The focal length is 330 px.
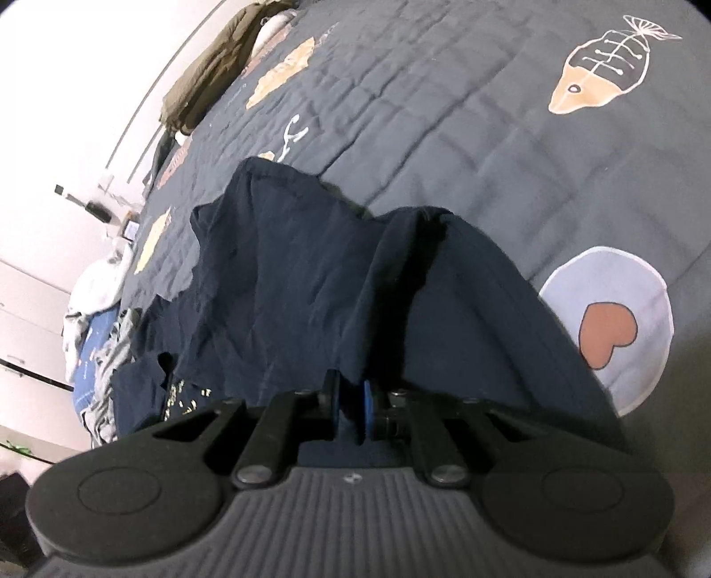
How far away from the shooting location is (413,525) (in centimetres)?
4.6

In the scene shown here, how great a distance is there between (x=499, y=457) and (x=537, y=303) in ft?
0.239

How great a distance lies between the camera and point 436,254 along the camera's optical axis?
0.145 m

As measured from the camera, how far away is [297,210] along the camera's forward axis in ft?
0.671

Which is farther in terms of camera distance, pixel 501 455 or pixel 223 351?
pixel 223 351

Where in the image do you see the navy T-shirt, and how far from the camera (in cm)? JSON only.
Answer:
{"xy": [311, 289], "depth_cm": 17.9}

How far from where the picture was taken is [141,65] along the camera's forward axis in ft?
3.396

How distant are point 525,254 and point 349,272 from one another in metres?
0.087

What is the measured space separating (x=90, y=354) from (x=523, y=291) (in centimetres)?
119.8

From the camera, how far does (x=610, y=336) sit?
0.095m

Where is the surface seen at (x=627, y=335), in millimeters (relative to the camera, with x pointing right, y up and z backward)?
(101, -14, -90)

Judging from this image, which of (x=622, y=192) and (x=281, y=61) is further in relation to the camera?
(x=281, y=61)

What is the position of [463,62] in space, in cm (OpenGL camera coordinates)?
(8.9, 18.8, -20.3)

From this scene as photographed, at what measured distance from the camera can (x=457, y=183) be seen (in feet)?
0.575

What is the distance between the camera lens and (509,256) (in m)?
0.138

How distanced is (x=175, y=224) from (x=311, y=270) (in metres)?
0.561

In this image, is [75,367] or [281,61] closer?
[281,61]

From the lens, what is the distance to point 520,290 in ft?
0.394
